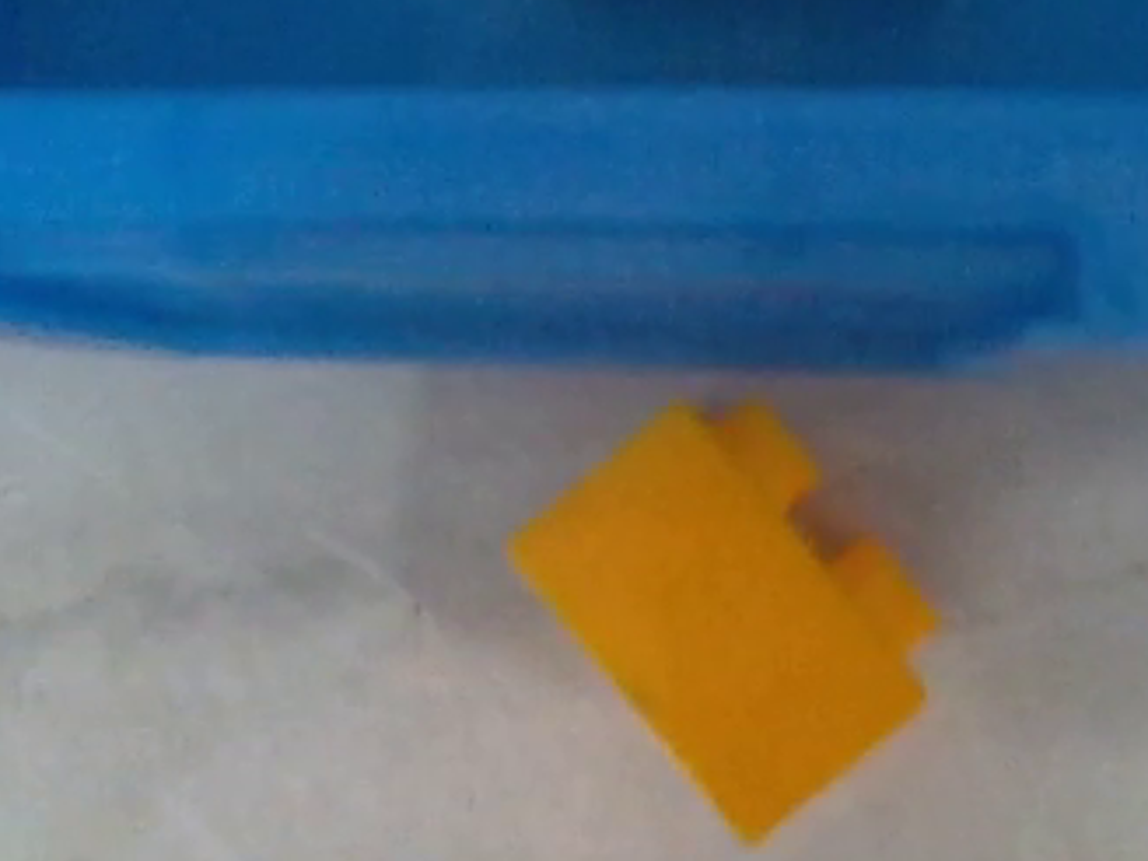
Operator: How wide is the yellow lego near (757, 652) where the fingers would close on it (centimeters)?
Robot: 1.9 centimeters
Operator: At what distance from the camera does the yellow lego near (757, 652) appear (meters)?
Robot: 0.109 meters
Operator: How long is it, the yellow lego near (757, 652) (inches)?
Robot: 1.2 inches
